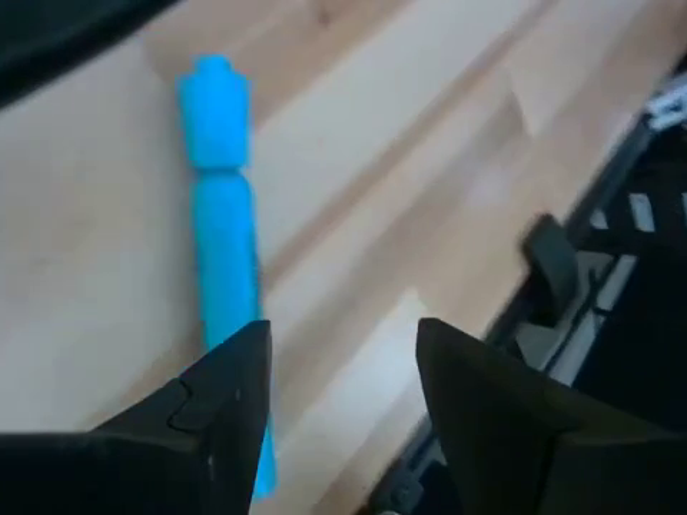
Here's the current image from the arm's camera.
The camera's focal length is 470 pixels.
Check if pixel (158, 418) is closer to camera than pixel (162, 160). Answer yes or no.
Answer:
Yes.
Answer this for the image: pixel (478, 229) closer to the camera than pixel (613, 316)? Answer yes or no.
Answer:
Yes.
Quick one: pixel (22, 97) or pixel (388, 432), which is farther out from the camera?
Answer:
pixel (388, 432)
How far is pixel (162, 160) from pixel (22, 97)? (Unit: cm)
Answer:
3.5
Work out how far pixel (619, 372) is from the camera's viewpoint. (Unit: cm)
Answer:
187.2
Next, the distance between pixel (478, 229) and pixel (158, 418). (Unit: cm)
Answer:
18.0
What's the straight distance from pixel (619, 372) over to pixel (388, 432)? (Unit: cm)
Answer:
201.4
